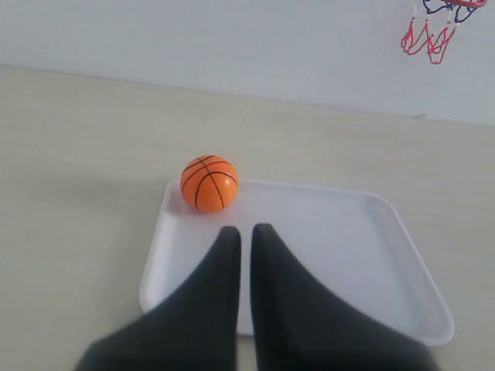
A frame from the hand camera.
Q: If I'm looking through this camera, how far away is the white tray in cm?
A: 37.7 cm.
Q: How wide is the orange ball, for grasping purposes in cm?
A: 5.8 cm.
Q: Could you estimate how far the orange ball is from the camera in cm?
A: 36.9 cm.
